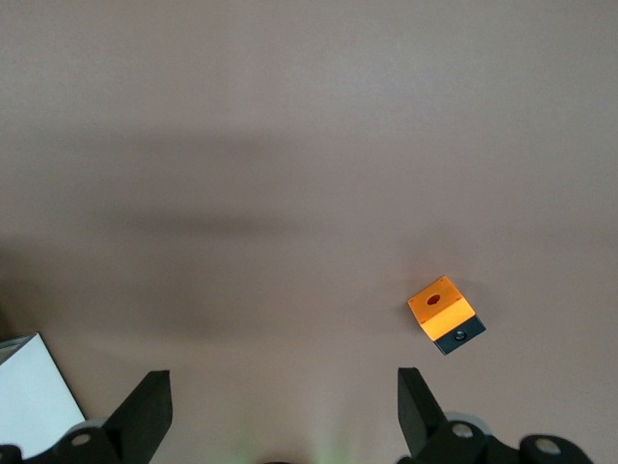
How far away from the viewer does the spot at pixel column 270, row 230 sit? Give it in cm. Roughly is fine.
approx. 57 centimetres
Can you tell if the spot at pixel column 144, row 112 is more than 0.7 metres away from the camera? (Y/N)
N
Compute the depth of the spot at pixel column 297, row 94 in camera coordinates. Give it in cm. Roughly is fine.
approx. 51 centimetres
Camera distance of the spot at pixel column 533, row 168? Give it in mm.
approx. 546 millimetres
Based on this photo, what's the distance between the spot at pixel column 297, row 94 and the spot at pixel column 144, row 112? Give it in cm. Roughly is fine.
approx. 21 centimetres
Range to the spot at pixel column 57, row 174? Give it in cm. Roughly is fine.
approx. 54 centimetres
